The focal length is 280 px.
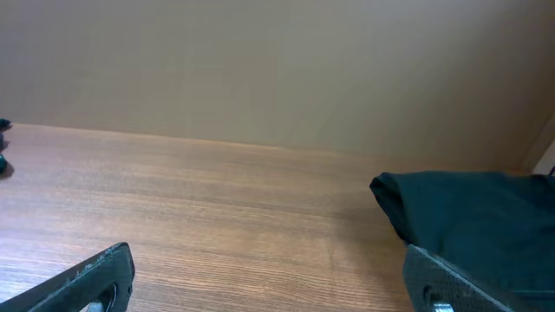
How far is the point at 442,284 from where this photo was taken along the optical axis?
75 millimetres

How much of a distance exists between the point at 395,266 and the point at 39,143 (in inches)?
26.85

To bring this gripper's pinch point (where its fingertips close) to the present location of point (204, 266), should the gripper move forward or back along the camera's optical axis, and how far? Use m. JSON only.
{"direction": "forward", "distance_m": 0.221}

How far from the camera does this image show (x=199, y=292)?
0.938 feet

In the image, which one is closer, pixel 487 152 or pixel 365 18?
pixel 365 18

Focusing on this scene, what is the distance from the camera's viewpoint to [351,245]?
0.361 metres

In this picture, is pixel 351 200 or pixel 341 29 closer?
pixel 351 200

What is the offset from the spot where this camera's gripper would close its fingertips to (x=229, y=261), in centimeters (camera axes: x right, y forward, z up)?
(-5.3, 23.1, -8.9)

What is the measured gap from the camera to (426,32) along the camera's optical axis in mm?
507

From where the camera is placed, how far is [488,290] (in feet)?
0.208

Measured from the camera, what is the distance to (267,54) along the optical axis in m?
0.543

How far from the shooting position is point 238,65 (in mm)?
557

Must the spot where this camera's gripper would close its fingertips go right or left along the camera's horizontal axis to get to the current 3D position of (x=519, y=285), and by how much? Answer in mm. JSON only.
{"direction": "right", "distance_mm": 201}

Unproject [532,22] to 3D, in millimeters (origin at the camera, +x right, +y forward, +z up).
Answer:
(448, 487, 232)

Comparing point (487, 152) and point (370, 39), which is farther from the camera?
point (487, 152)

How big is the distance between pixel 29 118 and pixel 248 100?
515mm

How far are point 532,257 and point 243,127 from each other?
1.634 ft

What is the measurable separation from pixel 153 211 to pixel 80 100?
1.287 feet

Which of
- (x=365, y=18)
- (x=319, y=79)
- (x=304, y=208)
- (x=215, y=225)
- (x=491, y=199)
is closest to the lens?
(x=491, y=199)

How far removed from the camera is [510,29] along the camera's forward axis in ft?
1.622

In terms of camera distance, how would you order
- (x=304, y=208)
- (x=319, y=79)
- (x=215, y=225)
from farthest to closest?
1. (x=319, y=79)
2. (x=304, y=208)
3. (x=215, y=225)

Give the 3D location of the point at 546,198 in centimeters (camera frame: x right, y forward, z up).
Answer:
(31.2, 32.0, -4.9)

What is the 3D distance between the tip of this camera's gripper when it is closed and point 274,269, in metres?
0.244

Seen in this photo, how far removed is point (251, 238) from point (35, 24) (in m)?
0.603

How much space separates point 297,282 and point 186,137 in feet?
1.441

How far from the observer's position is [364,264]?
0.333 m

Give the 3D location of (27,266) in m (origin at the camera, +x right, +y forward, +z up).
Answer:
(-0.268, 0.301, -0.121)
